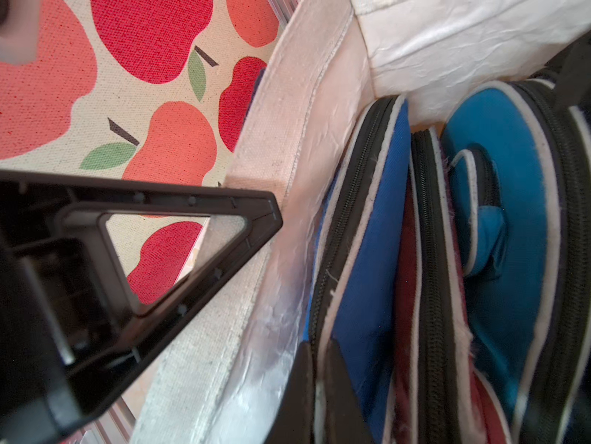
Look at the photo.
How far is the royal-blue case at (370, 238) located from pixel (447, 319)? Roughly is fine. Tell me briefly. Answer: Approximately 5 cm.
How far is pixel (451, 393) located from pixel (515, 51)? Roughly is fine. Tell me briefly. Answer: Approximately 18 cm.
How far is pixel (108, 33) located from pixel (210, 74)? Roughly is fine. Tell me briefly. Answer: Approximately 15 cm.
How far is pixel (419, 52) located from pixel (348, 262)? Roughly is fine. Tell me briefly. Answer: Approximately 13 cm.
